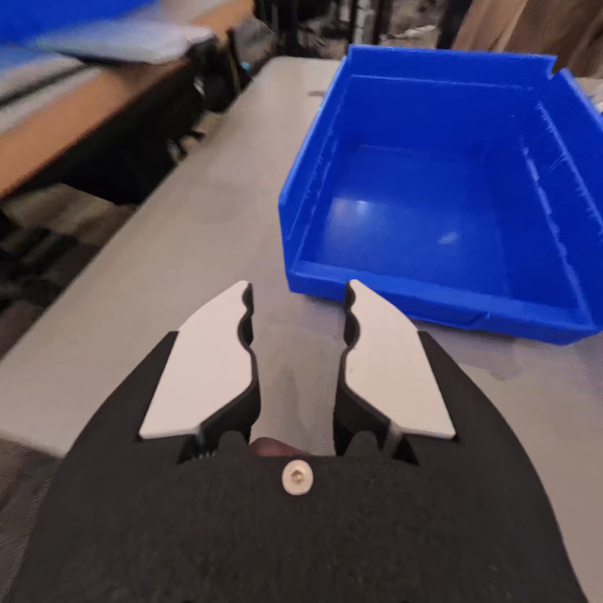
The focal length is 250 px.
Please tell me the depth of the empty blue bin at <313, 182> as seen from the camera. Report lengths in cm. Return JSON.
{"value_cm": 20.7}
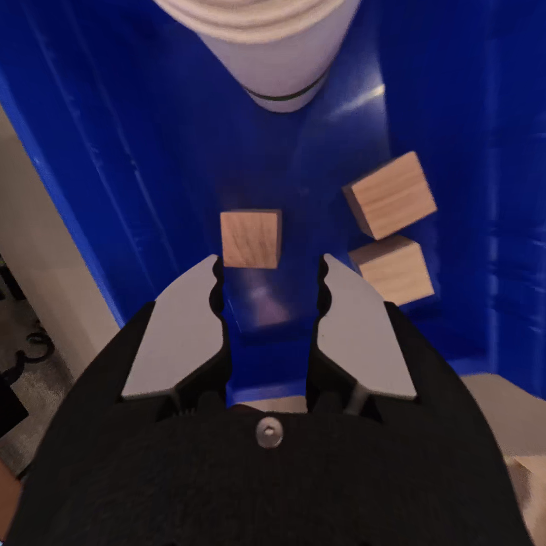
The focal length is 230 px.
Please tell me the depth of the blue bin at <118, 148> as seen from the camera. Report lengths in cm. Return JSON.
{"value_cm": 13.3}
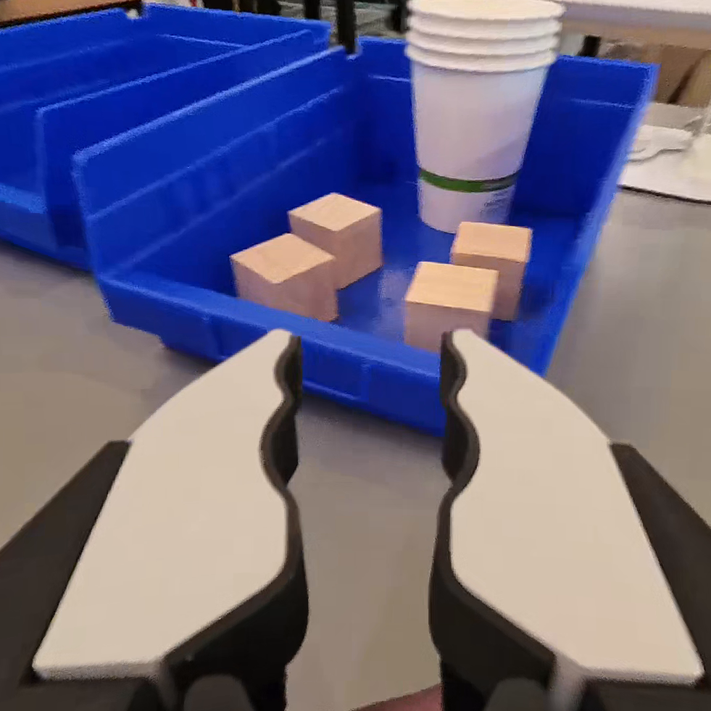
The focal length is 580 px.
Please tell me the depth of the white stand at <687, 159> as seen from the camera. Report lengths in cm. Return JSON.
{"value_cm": 51.3}
